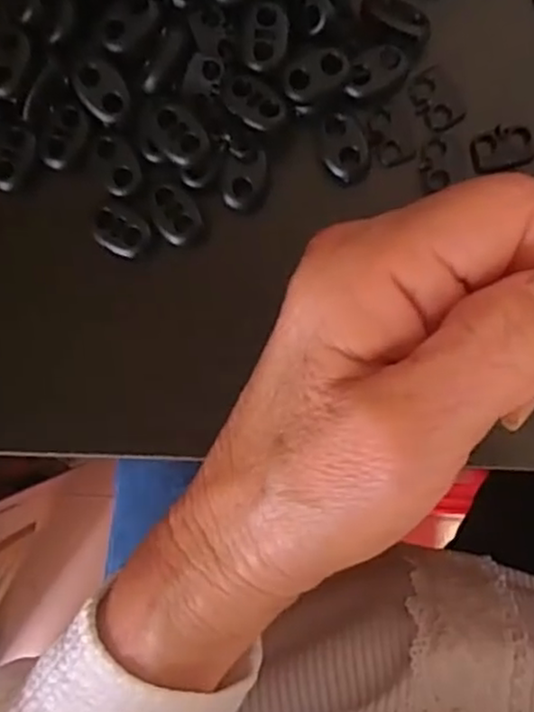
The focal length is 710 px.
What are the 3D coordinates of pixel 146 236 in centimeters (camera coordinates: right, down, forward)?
(-3.7, -3.7, 22.2)

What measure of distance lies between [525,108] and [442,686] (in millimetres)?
217

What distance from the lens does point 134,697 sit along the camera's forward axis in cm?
17.6

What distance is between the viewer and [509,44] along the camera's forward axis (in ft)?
0.72

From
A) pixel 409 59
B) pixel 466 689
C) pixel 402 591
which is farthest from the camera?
pixel 402 591

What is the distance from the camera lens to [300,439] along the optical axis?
0.15 metres

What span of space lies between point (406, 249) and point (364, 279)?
1.0 cm

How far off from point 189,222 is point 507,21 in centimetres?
11.6

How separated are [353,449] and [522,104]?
5.41 inches

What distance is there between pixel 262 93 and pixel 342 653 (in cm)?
23.1

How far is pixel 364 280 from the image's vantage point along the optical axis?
5.67 inches

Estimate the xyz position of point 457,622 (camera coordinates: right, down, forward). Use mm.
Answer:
(82, 115, 304)

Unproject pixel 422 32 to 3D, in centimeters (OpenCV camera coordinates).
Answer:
(4.6, -9.6, 21.2)

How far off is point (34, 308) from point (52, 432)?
10.0 cm

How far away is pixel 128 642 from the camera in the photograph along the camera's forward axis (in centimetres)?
17.7

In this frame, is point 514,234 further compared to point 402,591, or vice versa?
point 402,591

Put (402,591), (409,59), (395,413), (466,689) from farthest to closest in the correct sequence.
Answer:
(402,591) → (466,689) → (409,59) → (395,413)

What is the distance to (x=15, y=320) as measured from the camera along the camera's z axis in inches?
19.93

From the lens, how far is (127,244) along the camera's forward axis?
221 mm

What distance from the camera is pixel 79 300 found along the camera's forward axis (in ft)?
1.81

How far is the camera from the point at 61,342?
548 mm

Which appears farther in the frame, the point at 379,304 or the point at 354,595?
the point at 354,595

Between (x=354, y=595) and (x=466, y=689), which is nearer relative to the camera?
(x=466, y=689)
